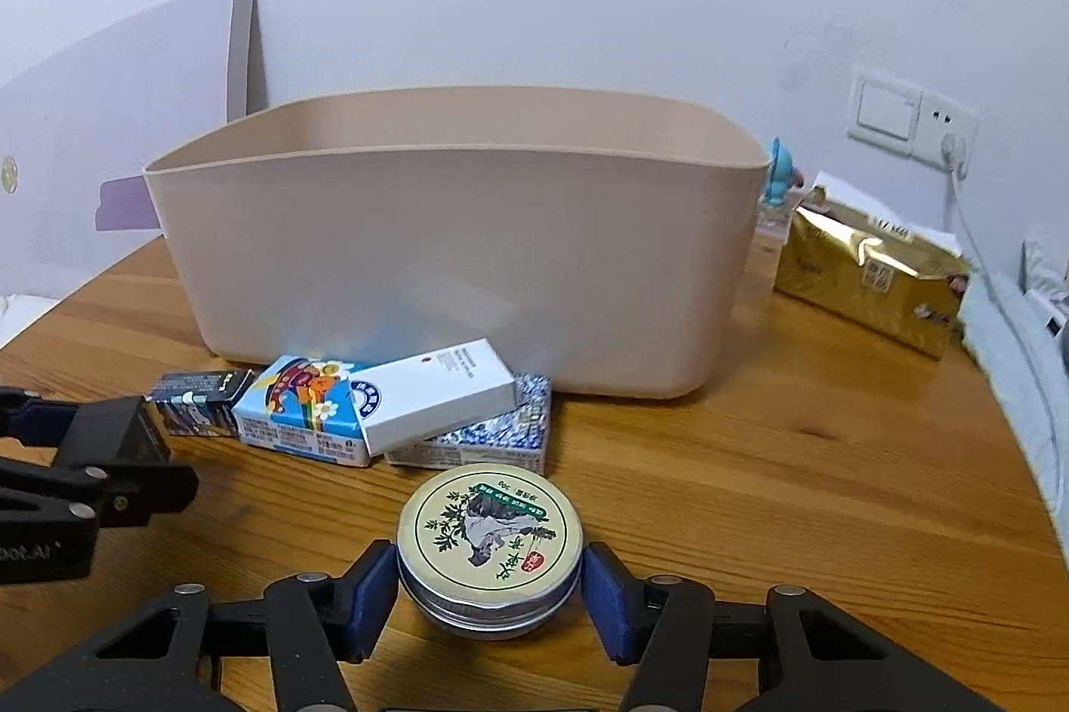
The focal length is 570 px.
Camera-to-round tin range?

5.3 inches.

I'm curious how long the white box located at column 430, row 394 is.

2.3 inches.

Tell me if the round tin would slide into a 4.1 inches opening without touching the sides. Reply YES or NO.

YES.

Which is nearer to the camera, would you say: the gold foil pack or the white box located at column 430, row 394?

The white box.

